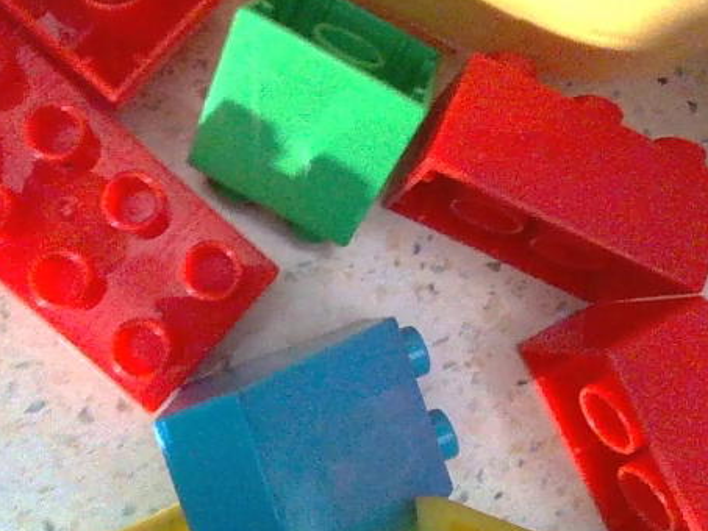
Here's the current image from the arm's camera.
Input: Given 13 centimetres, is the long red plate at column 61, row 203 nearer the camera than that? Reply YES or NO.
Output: YES.
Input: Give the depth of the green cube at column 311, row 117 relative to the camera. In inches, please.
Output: 3.8 inches.
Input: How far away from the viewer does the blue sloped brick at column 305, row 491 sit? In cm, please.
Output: 7.2 centimetres.
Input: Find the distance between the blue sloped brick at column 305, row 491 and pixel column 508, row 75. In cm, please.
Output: 6.7 centimetres.
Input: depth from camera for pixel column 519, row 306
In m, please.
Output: 0.125 metres.
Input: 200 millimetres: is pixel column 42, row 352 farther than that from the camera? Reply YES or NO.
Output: NO.
